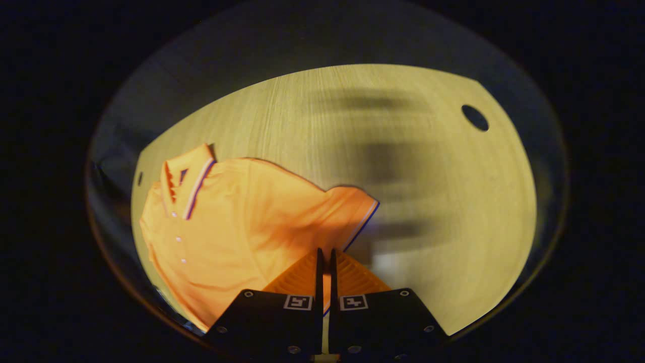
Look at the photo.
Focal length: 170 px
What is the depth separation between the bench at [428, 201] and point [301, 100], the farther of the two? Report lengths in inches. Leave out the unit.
2.3
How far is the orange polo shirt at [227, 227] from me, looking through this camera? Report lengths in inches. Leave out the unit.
6.3
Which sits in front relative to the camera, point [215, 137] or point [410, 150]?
point [410, 150]
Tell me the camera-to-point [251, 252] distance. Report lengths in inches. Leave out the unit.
5.8
